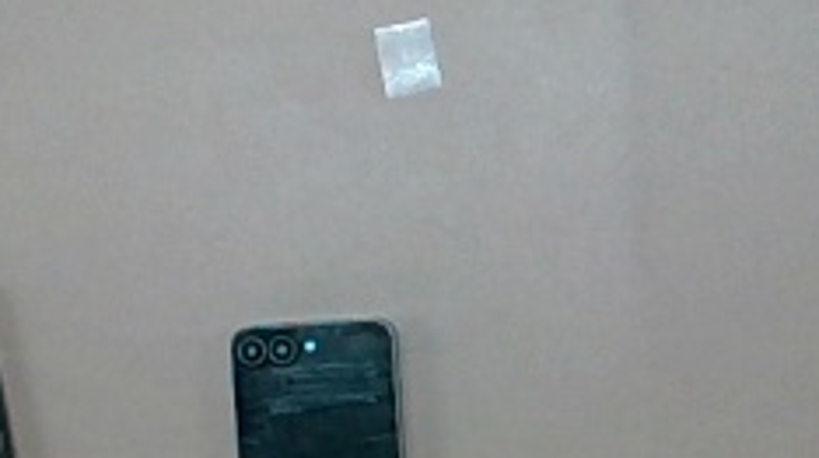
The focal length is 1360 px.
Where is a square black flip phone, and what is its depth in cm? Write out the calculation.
Pixel: (313, 386)
Opposite edges: (239, 424), (396, 413)
Apparent span = sqrt((396 - 239)**2 + (424 - 413)**2) = 157 px
Real span ~ 6.9 cm
Depth = focal length * real span / apparent span = 1360 * 6.9 / 157 = 59.8 cm
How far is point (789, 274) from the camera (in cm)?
57.9
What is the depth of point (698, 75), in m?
0.574
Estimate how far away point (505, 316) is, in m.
0.589
